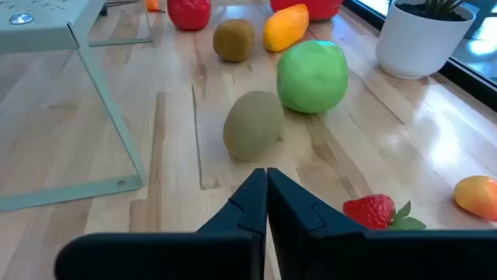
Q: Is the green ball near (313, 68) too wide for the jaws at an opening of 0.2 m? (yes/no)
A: No
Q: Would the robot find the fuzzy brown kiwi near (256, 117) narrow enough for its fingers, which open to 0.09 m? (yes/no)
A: Yes
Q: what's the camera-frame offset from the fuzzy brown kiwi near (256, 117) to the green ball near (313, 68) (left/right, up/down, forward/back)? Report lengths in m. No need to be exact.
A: 0.06 to the right / 0.05 up / 0.03 forward
